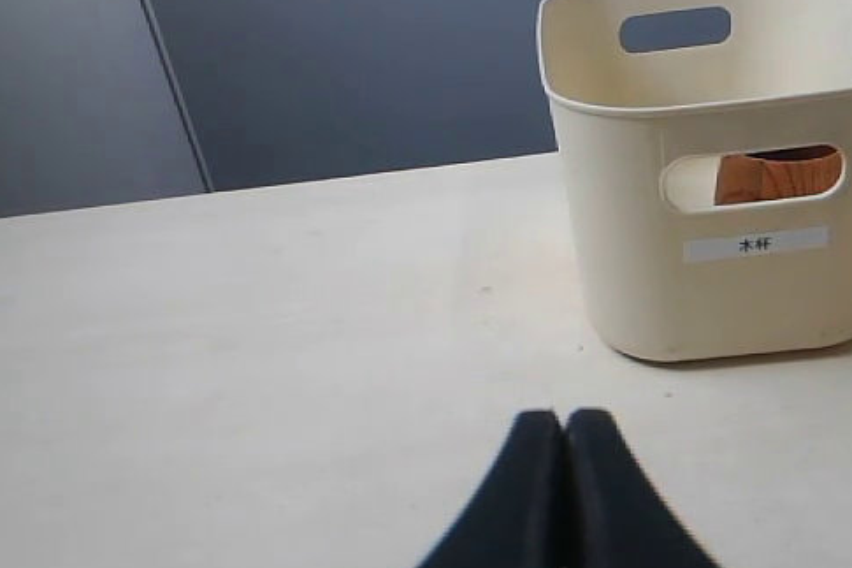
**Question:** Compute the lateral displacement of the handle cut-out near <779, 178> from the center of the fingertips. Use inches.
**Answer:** right: 5.3 inches

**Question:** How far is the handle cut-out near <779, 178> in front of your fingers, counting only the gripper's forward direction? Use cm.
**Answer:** about 39.6 centimeters

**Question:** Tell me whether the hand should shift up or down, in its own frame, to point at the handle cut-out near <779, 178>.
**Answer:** down

